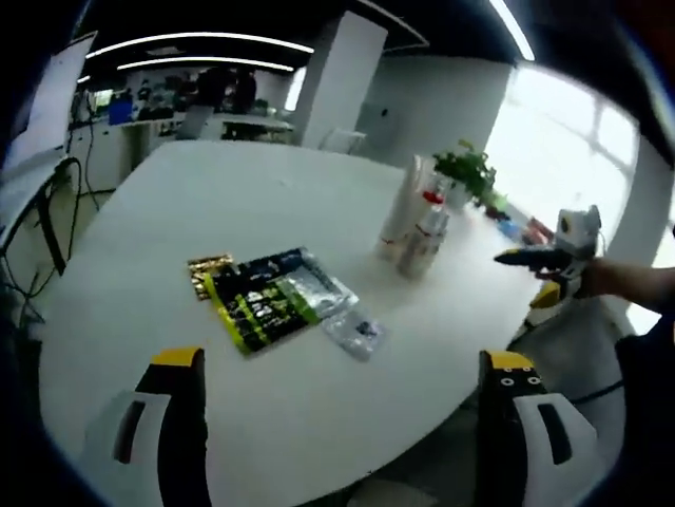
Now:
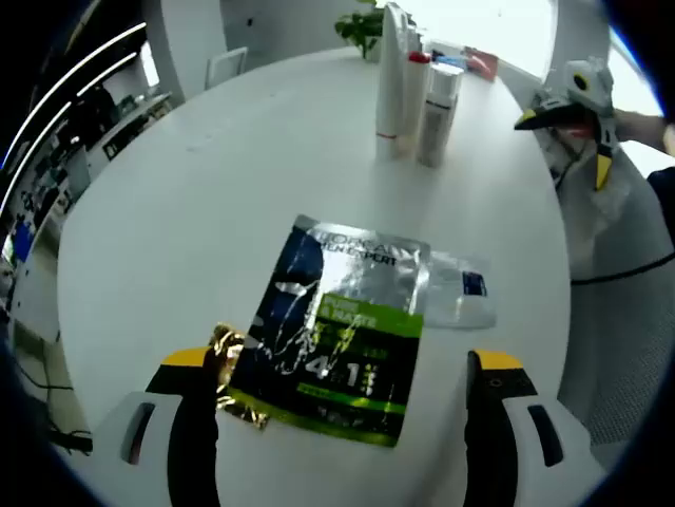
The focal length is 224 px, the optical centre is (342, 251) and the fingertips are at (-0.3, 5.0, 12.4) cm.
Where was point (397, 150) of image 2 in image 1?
[389, 254]
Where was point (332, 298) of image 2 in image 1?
[287, 282]
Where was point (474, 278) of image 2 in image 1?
[365, 325]
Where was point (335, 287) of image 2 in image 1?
[293, 281]
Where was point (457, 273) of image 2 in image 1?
[361, 319]
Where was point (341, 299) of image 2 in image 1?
[291, 286]
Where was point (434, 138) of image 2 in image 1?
[411, 254]
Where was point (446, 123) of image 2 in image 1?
[424, 247]
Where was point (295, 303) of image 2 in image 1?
[270, 273]
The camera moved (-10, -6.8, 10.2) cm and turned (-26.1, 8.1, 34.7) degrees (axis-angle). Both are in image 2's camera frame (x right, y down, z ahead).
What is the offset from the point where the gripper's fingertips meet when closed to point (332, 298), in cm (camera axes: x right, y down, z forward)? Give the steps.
In image 1: (287, 282)
Lens distortion: small
Corrected for the turn = (287, 282) rotated by (26.1, -8.1, -34.7) degrees = (251, 221)
Shift in x = 251 - 332 = -81 px
Pixels from centre = 251 - 342 = -91 px
Depth = (focal length * move right - pixels from centre * move ahead) / shift = (224 * (-10) - (-91) * 10.2) / (-81) = (-2240 - (-928.2)) / (-81) = -1311.8 / (-81) = 16.2 cm
Right of the camera = (x - centre x) * depth / focal length = (332 - 342) * 16.2 / 224 = -0.7 cm
Down from the camera = (y - centre y) * depth / focal length = (298 - 251) * 16.2 / 224 = 3.4 cm
From the fingertips = (right, down, depth) - fingertips = (-0.7, 3.4, 16.2) - (-0.3, 5.0, 12.4) = (-0.4, -1.6, 3.8) cm
Would the fingertips close on that exact spot? no
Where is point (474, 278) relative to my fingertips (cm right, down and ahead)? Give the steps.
In image 1: (365, 325)
Lens distortion: too large to triangulate
Estimated depth ≈ 16.3 cm
Right of the camera ≈ 11.0 cm
Down from the camera ≈ 2.2 cm
From the fingertips = (right, down, depth) - fingertips = (11.0, 2.2, 16.3) - (-0.3, 5.0, 12.4) = (11.3, -2.8, 3.9) cm
Would the fingertips close on that exact spot? no
